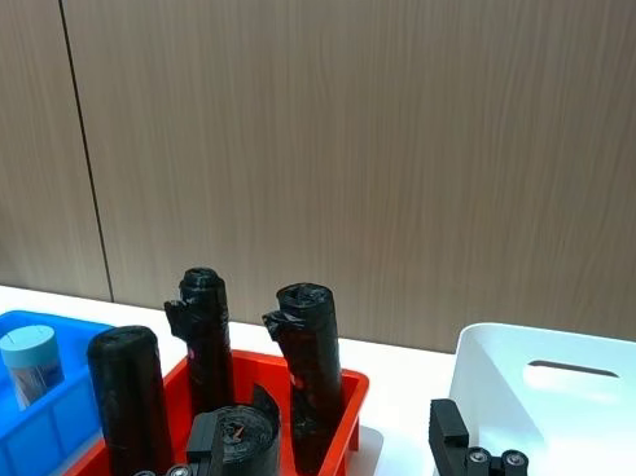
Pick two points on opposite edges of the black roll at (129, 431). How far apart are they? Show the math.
Physical size ≈ 4.1 cm
Edge pixels: (104, 436), (167, 425)
Size in the image = sqrt((167 - 104)^2 + (436 - 425)^2) = 64 px
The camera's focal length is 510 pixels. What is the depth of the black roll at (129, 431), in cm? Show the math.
Depth = focal length * physical size / size in the image = 510 * 4.1 / 64 = 32.7 cm
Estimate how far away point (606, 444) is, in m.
0.440
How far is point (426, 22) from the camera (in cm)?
50.8
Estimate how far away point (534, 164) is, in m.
0.523
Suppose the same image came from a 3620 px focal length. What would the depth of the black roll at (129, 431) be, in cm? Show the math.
Depth = focal length * physical size / size in the image = 3620 * 4.1 / 64 = 231.9 cm
